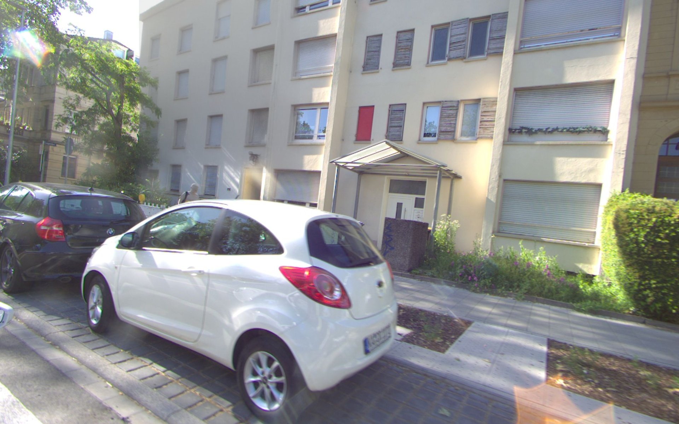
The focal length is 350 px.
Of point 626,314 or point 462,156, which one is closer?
point 626,314

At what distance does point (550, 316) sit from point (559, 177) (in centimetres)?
562

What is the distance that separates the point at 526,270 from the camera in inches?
311

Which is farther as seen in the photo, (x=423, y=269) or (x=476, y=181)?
(x=476, y=181)

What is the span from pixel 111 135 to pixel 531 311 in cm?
2301

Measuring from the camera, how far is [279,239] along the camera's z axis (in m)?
2.66

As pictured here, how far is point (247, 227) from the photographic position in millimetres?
2963

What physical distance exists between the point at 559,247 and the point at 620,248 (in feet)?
11.7

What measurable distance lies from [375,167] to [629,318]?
9395 millimetres

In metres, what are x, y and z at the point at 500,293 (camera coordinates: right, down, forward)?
(3.50, 1.52, 7.63)

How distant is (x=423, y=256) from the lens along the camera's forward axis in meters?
9.85

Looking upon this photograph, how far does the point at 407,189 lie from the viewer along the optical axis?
1371cm

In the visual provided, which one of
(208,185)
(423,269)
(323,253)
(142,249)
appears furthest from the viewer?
(208,185)

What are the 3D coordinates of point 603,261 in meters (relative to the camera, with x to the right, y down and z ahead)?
(7.14, 1.05, 9.51)

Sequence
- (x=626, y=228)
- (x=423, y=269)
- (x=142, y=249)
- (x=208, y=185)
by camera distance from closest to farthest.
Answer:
1. (x=142, y=249)
2. (x=626, y=228)
3. (x=423, y=269)
4. (x=208, y=185)

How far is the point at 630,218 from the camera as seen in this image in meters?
6.50

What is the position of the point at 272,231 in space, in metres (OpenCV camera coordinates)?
(-0.53, 0.07, 2.71)

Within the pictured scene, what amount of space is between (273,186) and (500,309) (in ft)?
38.2

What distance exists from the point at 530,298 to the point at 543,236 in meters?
4.01

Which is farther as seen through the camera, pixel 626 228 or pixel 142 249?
pixel 626 228

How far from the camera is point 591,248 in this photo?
32.3 feet

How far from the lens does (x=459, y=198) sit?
1235 cm

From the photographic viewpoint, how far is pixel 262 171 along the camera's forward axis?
1938cm
